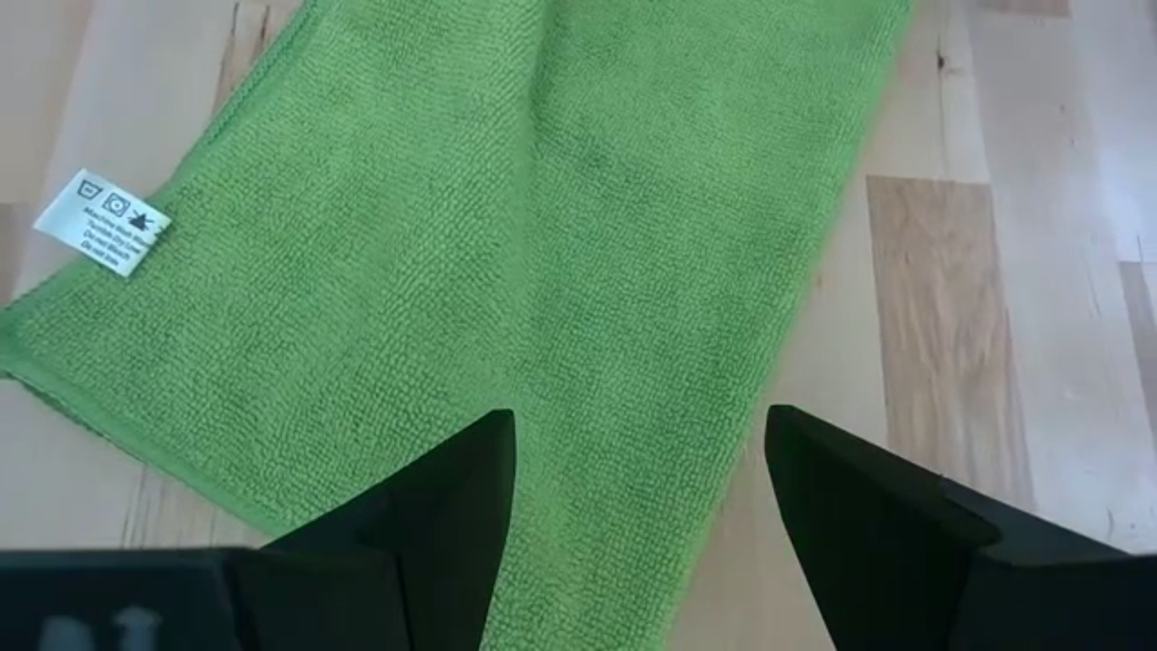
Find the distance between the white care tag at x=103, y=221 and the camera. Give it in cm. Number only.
17.1
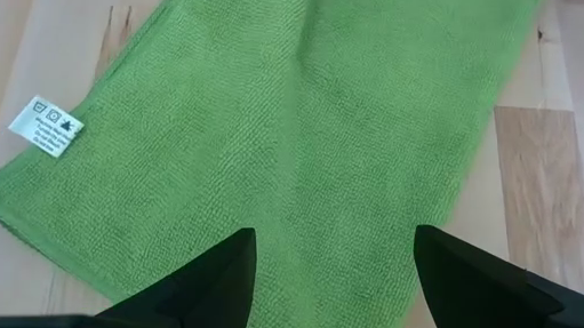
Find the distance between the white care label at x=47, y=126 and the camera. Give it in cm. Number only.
18.3
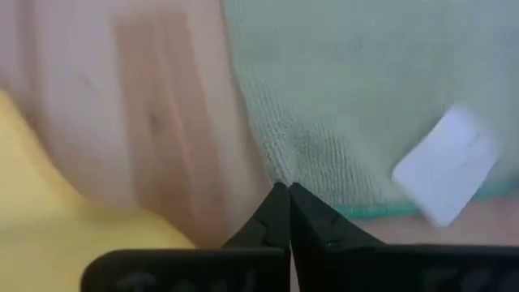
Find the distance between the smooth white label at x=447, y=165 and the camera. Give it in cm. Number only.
12.8
